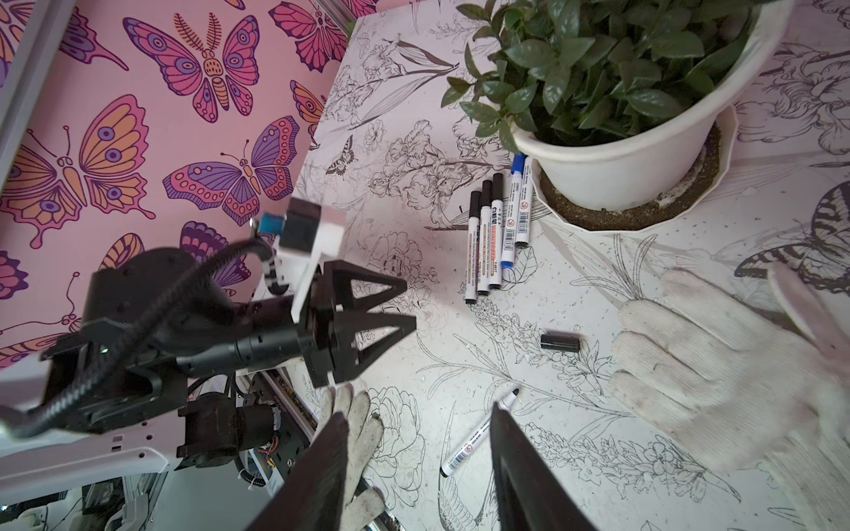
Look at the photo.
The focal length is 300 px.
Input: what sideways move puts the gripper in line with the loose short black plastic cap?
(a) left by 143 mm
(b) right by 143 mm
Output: b
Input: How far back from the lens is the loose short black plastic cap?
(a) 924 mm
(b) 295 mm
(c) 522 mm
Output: b
